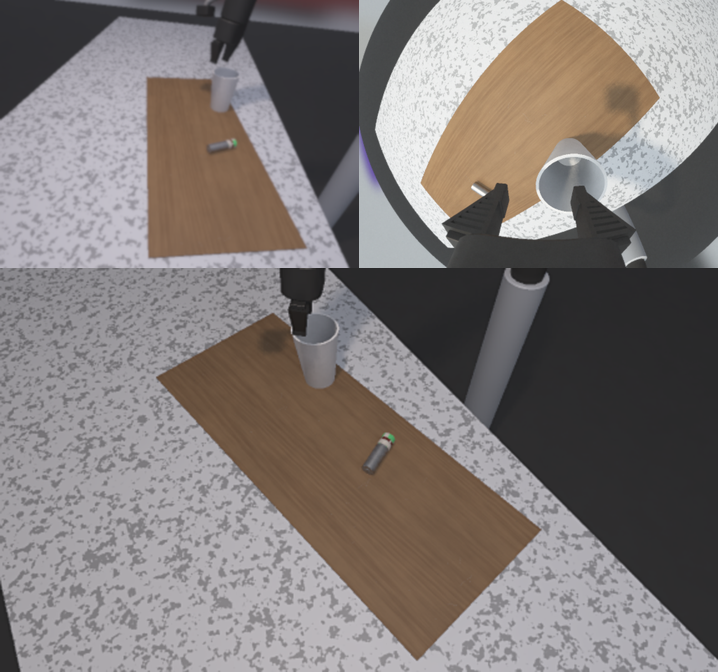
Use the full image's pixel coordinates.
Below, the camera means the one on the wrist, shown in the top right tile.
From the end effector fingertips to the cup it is 12 cm.
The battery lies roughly 22 cm from the fingertips.
